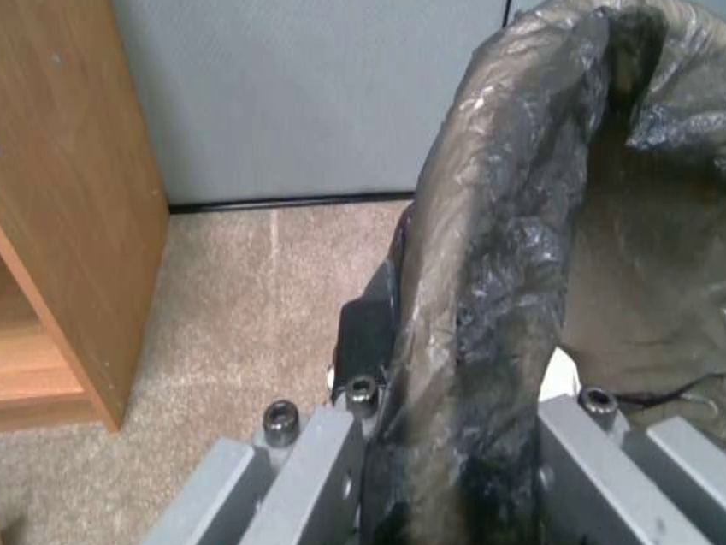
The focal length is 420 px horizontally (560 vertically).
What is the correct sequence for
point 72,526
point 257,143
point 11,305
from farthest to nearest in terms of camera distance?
point 257,143 > point 11,305 > point 72,526

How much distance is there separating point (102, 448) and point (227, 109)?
0.396m

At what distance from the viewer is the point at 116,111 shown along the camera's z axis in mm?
575

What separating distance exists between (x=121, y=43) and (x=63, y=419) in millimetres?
379

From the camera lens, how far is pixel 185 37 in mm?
597

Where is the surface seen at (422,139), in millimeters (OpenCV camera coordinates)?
(105, -172, 735)

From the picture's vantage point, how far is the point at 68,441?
0.551 meters

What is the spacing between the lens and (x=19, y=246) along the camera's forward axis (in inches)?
15.41

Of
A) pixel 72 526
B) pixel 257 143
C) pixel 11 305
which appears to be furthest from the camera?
pixel 257 143

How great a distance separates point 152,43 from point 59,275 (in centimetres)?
28.2

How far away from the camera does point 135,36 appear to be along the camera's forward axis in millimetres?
590

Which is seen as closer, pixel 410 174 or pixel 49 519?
pixel 49 519

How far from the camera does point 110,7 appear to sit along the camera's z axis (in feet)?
1.845

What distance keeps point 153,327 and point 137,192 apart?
15.1cm

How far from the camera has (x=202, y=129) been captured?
0.686m

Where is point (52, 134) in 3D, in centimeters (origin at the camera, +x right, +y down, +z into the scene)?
(-31.4, -10.5, 44.2)

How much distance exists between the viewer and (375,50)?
63.0cm

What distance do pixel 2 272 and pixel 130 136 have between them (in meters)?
0.223

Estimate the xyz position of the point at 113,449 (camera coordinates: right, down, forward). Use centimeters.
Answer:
(-31.4, 16.8, 54.5)

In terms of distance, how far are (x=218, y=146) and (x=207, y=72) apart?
0.333 ft

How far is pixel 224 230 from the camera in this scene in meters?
0.763

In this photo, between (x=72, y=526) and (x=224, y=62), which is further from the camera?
(x=224, y=62)

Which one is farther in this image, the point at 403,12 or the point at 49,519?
the point at 403,12
